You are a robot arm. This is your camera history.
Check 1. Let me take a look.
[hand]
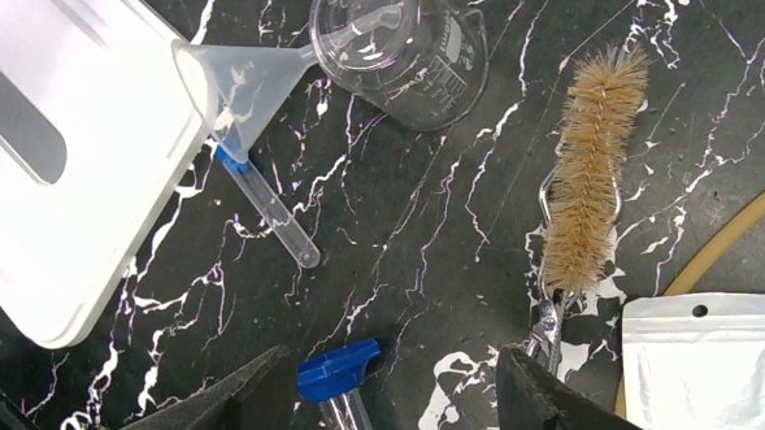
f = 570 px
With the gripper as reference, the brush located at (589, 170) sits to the right.
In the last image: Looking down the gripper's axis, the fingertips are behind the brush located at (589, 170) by 3.6 in.
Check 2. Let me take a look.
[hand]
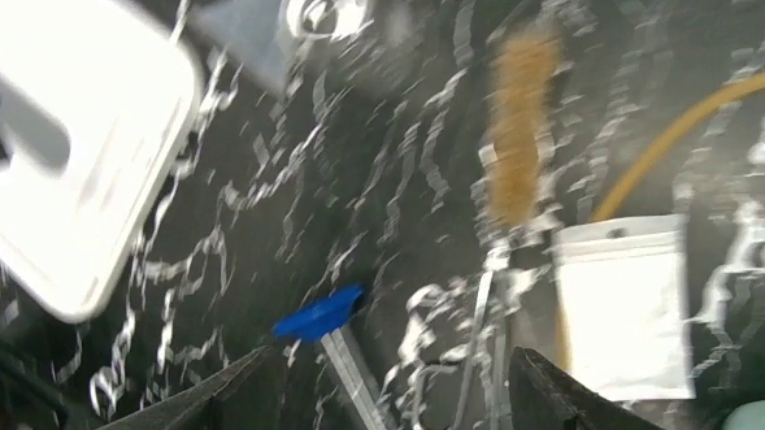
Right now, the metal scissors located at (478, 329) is 6.9 in from the gripper tips.
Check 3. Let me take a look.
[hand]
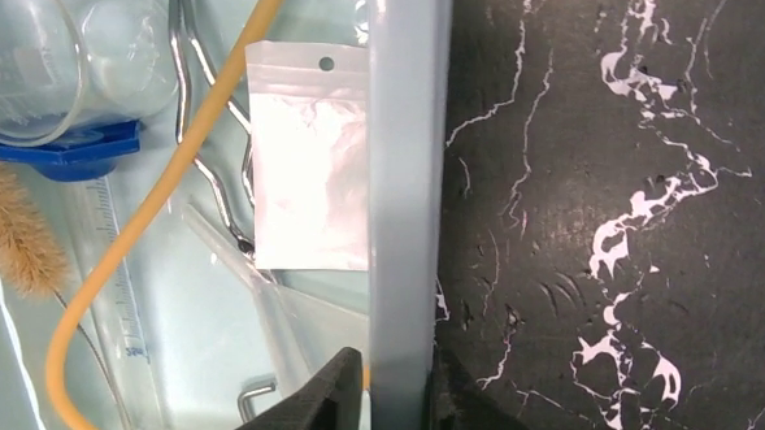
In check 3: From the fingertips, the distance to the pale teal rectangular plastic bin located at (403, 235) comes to 2.2 in.
